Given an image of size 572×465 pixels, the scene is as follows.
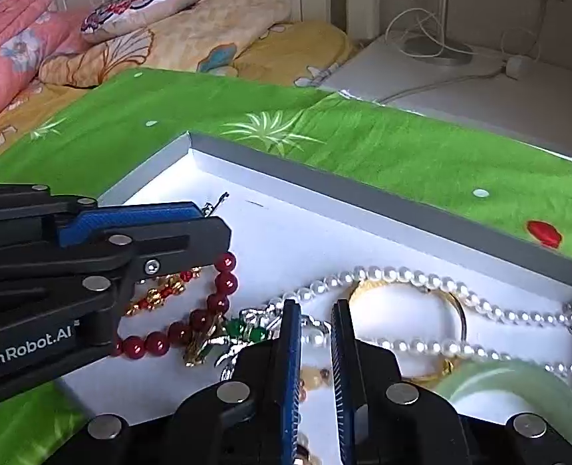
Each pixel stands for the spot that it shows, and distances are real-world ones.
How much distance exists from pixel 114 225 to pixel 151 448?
9.1 cm

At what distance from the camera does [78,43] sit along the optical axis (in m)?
0.99

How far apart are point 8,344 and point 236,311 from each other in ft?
0.47

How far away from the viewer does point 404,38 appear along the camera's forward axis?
830 mm

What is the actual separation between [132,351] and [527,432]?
0.558 feet

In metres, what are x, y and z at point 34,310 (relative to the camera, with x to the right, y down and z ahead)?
(-0.054, 0.017, 0.076)

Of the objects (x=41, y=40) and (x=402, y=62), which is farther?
(x=41, y=40)

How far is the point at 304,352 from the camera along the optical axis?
0.608 ft

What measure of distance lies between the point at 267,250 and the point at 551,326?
0.529 feet

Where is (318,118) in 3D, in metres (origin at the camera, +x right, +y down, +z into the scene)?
(0.026, -0.093, 0.324)

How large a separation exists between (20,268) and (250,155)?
0.19 m

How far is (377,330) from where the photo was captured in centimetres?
19.0

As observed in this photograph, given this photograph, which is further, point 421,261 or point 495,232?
point 421,261

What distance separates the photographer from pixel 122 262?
10.8cm

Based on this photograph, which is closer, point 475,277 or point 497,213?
point 475,277

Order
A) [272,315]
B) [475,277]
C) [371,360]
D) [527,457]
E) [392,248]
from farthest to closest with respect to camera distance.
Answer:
[392,248] > [475,277] > [272,315] > [371,360] > [527,457]

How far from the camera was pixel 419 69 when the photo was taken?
2.376 feet

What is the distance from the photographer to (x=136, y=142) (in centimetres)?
33.0

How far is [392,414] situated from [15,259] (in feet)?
0.31

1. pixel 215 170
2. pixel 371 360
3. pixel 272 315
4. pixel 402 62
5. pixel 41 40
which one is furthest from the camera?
pixel 41 40

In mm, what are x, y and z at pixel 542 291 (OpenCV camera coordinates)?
(135, 33, 186)

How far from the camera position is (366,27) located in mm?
900

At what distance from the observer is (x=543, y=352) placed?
0.547ft
